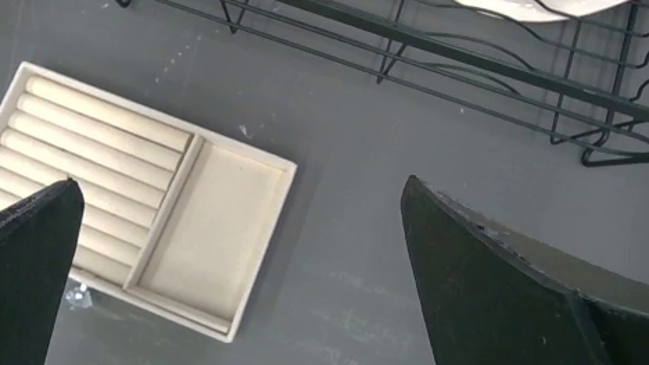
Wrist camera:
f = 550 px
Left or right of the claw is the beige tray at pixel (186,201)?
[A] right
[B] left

B

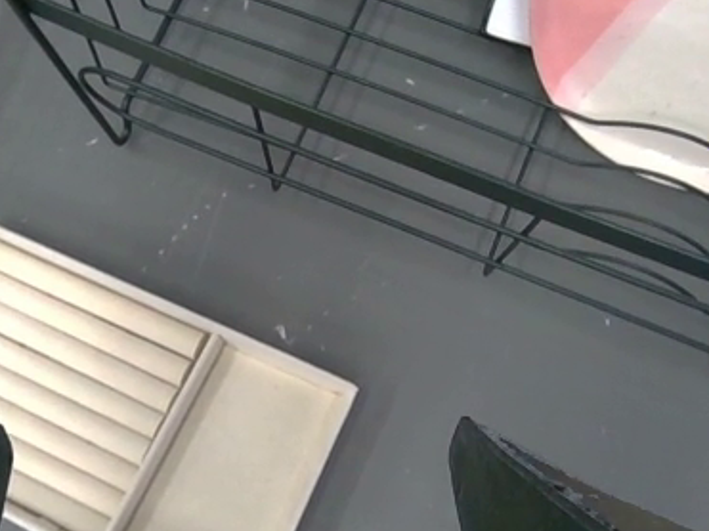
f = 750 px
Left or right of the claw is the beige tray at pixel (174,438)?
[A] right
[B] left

B

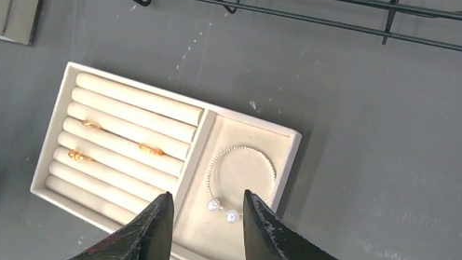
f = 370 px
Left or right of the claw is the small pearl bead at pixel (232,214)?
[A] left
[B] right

B

